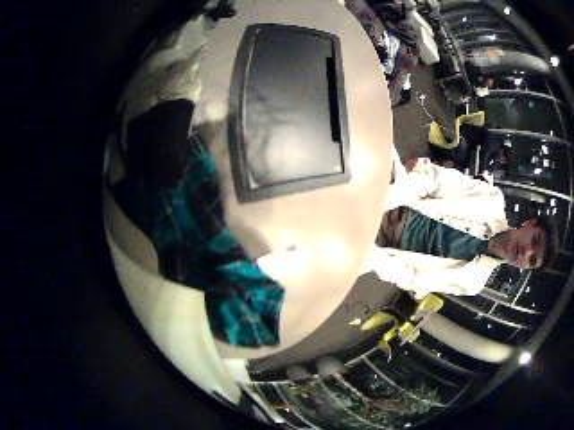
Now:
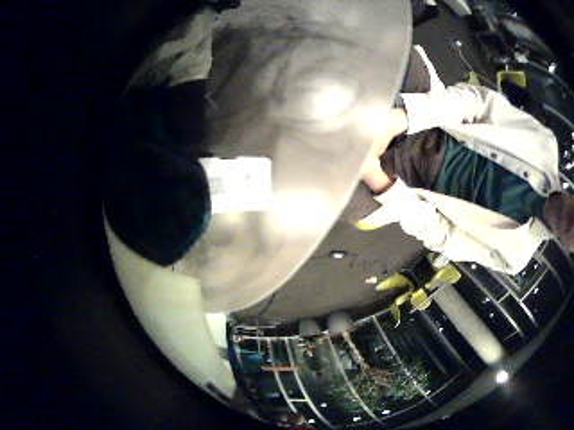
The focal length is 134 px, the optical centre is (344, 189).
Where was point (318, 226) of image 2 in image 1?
[340, 295]
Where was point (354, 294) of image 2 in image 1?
[339, 337]
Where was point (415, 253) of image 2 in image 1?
[393, 291]
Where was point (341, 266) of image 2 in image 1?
hidden
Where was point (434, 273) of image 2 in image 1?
[417, 305]
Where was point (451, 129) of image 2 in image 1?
[409, 205]
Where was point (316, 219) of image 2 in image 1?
[340, 292]
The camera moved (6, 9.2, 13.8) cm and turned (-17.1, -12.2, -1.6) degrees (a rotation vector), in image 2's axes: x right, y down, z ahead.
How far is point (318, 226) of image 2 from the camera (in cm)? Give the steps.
In image 1: (340, 295)
Lens distortion: too large to triangulate
Depth ≈ 11.2 cm
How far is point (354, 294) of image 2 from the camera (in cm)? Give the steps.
In image 1: (339, 337)
Lens distortion: too large to triangulate
Depth ≈ 188.5 cm
